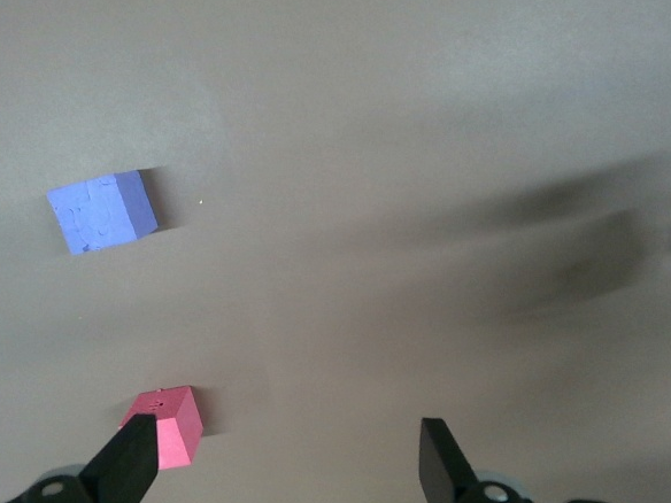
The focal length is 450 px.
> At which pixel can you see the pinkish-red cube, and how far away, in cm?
<170, 422>, 44 centimeters
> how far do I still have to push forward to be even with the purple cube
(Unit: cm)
22 centimeters
